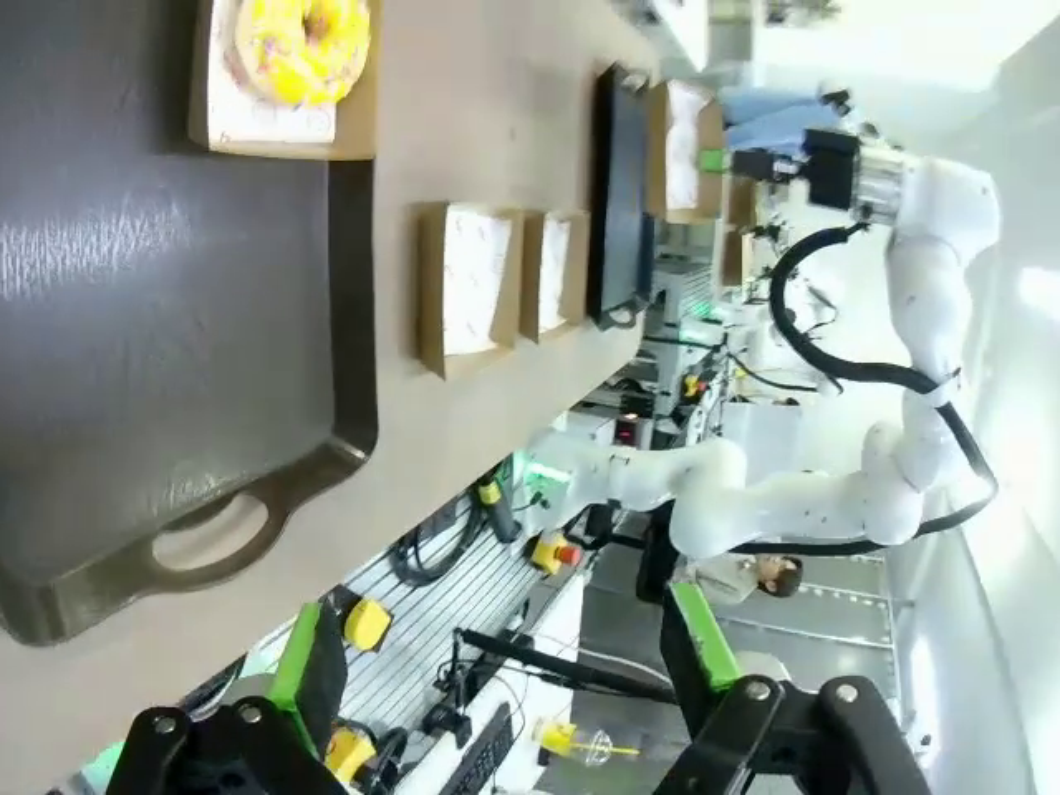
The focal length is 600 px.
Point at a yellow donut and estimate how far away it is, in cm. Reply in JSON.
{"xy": [303, 48], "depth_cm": 26.9}
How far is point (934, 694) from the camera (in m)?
2.805
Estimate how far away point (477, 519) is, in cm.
97.5
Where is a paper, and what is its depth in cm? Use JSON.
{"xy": [476, 239], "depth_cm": 54.6}
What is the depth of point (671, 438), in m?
2.978
